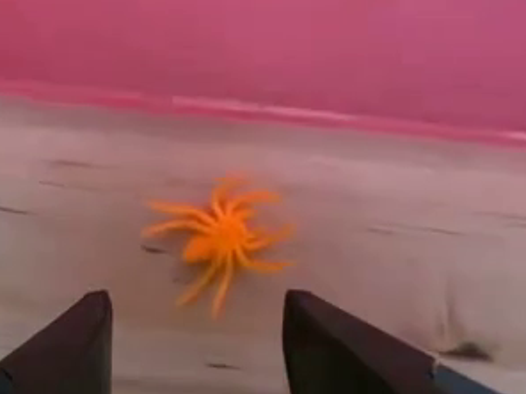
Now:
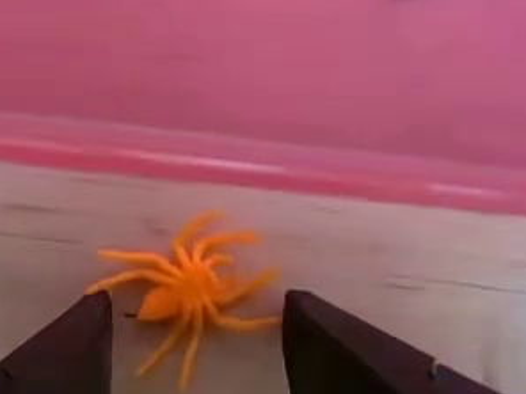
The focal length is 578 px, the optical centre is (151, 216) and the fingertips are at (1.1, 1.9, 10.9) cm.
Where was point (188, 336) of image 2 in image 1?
[221, 275]
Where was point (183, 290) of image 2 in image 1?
[218, 237]
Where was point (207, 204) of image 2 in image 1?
[234, 163]
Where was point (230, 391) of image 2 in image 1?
[255, 319]
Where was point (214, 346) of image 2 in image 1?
[241, 284]
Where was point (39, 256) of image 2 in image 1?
[99, 205]
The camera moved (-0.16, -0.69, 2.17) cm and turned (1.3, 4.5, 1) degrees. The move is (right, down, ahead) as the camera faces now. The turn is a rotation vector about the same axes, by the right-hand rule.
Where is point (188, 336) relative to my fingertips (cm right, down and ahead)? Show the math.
In image 1: (221, 275)
Lens distortion: small
With the camera's turn undone = (221, 275) rotated by (-1.3, -4.5, -1) degrees = (177, 287)
Shift in y = 287 - 336 = -49 px
Pixels from centre = 287 - 216 = 71 px
Depth = (focal length · move down - pixels from centre · move ahead) / shift = (578 · (-0.69) - 71 · 2.17) / (-49) = (-398.82 - 154.07) / (-49) = -552.89 / (-49) = 11.3 cm
Right of the camera = (x - centre x) · depth / focal length = (188 - 151) · 11.3 / 578 = 0.7 cm
Down from the camera = (y - centre y) · depth / focal length = (336 - 216) · 11.3 / 578 = 2.3 cm
From the fingertips = (right, down, depth) - fingertips = (0.7, 2.3, 11.3) - (1.1, 1.9, 10.9) = (-0.4, 0.4, 0.4) cm
Would closing now pinch that exact spot? yes
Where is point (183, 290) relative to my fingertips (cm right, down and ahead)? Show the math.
In image 1: (218, 237)
Lens distortion: small
With the camera's turn undone = (218, 237) rotated by (-1.3, -4.5, -1) degrees = (173, 249)
Shift in y = 249 - 290 = -41 px
Pixels from centre = 249 - 216 = 33 px
Depth = (focal length · move down - pixels from centre · move ahead) / shift = (578 · (-0.69) - 33 · 2.17) / (-41) = (-398.82 - 71.61) / (-41) = -470.43 / (-41) = 11.5 cm
Right of the camera = (x - centre x) · depth / focal length = (183 - 151) · 11.5 / 578 = 0.6 cm
Down from the camera = (y - centre y) · depth / focal length = (290 - 216) · 11.5 / 578 = 1.5 cm
From the fingertips = (right, down, depth) - fingertips = (0.6, 1.5, 11.5) - (1.1, 1.9, 10.9) = (-0.5, -0.4, 0.6) cm
Would closing now pinch that exact spot? maybe
